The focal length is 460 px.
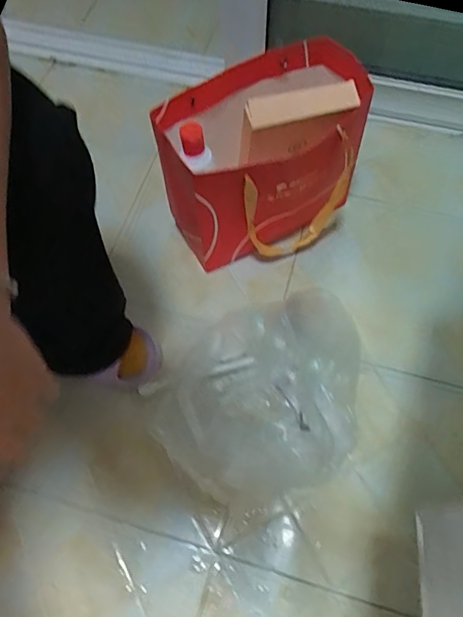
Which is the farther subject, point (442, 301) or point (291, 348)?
point (442, 301)

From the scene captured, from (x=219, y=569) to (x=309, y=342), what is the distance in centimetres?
31.3

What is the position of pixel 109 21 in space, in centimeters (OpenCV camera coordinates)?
(-27.7, -65.4, 103.7)

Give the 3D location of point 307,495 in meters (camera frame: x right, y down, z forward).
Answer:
(0.100, 0.245, 0.595)

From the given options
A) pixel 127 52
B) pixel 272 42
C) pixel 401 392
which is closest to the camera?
pixel 401 392

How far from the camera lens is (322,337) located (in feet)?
2.08

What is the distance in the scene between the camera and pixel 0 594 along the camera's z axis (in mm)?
560

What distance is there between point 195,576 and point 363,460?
0.26 meters

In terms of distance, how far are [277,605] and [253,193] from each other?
20.08 inches

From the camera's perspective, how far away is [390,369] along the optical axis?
66.9cm

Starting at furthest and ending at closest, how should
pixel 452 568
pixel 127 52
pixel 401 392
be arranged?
pixel 127 52, pixel 401 392, pixel 452 568

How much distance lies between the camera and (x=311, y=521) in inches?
22.95

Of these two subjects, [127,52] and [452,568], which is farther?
[127,52]

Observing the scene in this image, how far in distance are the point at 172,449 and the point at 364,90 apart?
21.10 inches

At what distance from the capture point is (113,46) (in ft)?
3.31

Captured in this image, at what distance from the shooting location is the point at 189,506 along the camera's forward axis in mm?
587

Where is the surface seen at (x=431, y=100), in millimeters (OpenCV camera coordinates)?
(344, -359, 784)

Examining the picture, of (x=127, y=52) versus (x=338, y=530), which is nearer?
(x=338, y=530)

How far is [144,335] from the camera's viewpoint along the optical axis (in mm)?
674

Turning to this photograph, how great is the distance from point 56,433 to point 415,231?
25.56 inches

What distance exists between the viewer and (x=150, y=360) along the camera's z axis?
0.66m

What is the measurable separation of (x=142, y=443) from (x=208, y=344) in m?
0.17

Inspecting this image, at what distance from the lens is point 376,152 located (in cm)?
76.4
